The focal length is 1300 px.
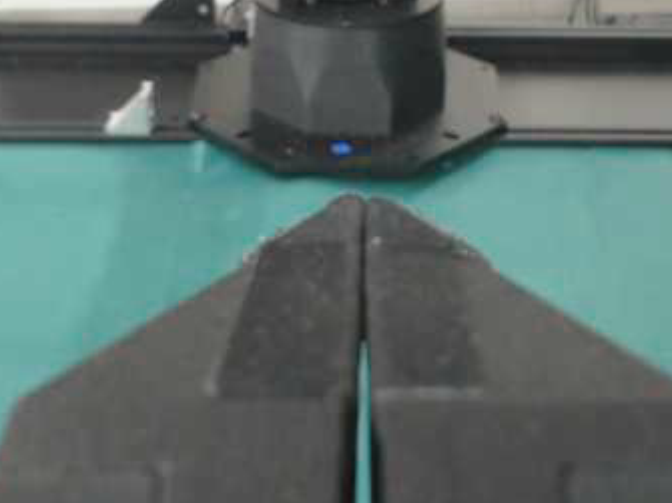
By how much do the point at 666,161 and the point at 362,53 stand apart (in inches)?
8.00

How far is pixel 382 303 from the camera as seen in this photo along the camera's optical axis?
0.122 m

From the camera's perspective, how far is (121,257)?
703 mm

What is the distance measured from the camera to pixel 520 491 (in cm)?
8.3

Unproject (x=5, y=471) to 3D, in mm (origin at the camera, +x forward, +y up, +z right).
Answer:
(84, -14, -21)

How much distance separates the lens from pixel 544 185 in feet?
2.529

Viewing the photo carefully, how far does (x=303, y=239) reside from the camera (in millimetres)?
133

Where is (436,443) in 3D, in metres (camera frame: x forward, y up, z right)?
(0.094, -0.014, 0.007)

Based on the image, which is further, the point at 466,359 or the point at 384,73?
the point at 384,73

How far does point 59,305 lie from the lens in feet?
2.178

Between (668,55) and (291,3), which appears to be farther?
(668,55)

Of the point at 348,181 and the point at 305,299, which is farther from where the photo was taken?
the point at 348,181

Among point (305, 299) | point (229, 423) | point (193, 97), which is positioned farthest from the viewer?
point (193, 97)

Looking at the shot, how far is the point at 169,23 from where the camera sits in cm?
96.1

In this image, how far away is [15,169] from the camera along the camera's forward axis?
2.572 feet

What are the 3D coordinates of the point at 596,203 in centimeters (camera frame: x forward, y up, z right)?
(75.2, 2.8, 15.1)

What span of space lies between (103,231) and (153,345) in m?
0.631

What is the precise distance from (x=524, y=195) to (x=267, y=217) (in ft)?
0.497

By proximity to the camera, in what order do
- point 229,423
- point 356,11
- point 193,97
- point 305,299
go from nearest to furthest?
1. point 229,423
2. point 305,299
3. point 356,11
4. point 193,97

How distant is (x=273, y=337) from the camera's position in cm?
10.7

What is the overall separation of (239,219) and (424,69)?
14.8 cm

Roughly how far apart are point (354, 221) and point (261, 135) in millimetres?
658

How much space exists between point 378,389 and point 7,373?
21.13 inches
